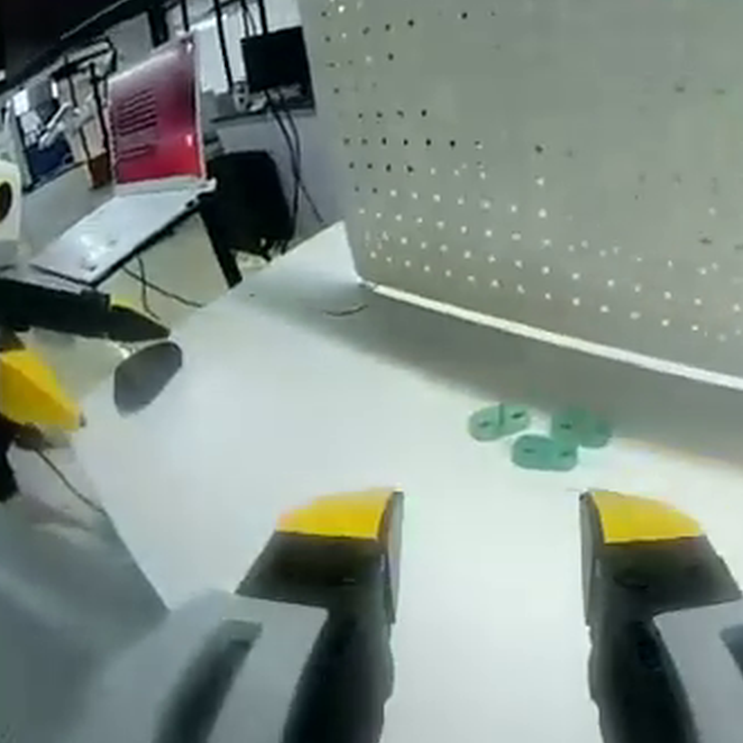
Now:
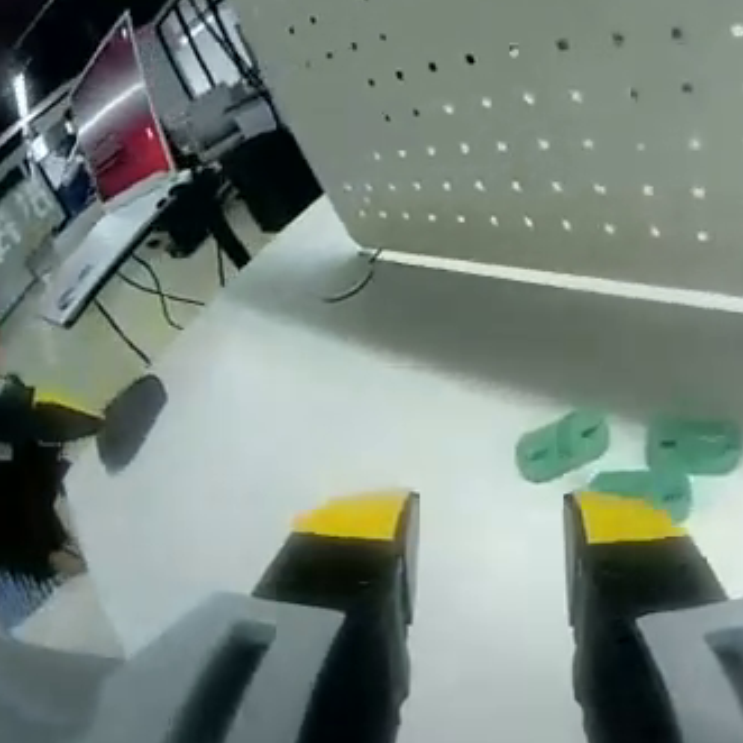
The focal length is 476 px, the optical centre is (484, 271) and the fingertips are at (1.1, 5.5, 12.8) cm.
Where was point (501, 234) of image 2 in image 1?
[474, 289]
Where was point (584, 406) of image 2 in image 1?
[514, 402]
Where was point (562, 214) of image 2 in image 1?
[519, 282]
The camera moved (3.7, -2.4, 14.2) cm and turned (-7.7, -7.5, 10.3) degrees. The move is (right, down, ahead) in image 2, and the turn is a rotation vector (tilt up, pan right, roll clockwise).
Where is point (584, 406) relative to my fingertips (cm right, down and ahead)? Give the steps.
Match in image 1: (514, 402)
Lens distortion: small
With the camera's turn undone = (514, 402) rotated by (7.7, 7.5, -10.3) degrees = (593, 324)
Parallax in y = 324 - 406 = -82 px
Pixels from centre = 324 - 271 = 53 px
Depth = (focal length · move down - pixels from centre · move ahead) / parallax = (476 · (-2.4) - 53 · 14.2) / (-82) = (-1142.4 - 752.6) / (-82) = -1895 / (-82) = 23.1 cm
Right of the camera ≈ 5.0 cm
Down from the camera ≈ 6.8 cm
Offset = (right, down, depth) - fingertips = (5.0, 6.8, 23.1) - (1.1, 5.5, 12.8) = (3.9, 1.3, 10.3) cm
Between the fingers? no
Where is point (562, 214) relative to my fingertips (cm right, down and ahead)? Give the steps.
Match in image 1: (519, 282)
Lens distortion: small
With the camera's turn undone = (519, 282) rotated by (7.7, 7.5, -10.3) degrees = (578, 205)
Parallax in x = 578 - 562 = 16 px
Pixels from centre = 578 - 484 = 94 px
Depth = (focal length · move right - pixels from centre · move ahead) / parallax = (476 · 3.7 - 94 · 14.2) / 16 = (1761.2 - 1334.8) / 16 = 426.4 / 16 = 26.6 cm
Right of the camera = (x - centre x) · depth / focal length = (562 - 484) · 26.6 / 476 = 4.4 cm
Down from the camera = (y - centre y) · depth / focal length = (214 - 271) · 26.6 / 476 = -3.2 cm
Offset = (right, down, depth) - fingertips = (4.4, -3.2, 26.6) - (1.1, 5.5, 12.8) = (3.3, -8.7, 13.8) cm
Between the fingers? no
